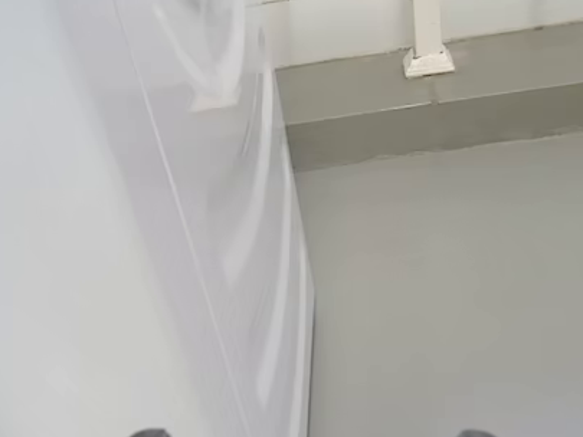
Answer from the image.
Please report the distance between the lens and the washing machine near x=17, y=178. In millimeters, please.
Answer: 230 millimeters.
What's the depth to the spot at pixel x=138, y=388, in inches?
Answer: 10.8 inches.
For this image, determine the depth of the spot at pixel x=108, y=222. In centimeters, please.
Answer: 23.6 centimeters.
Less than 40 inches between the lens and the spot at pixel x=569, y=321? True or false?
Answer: True.
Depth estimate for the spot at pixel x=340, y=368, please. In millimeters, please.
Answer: 641 millimeters.
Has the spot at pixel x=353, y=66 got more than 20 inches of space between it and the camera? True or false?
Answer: True.
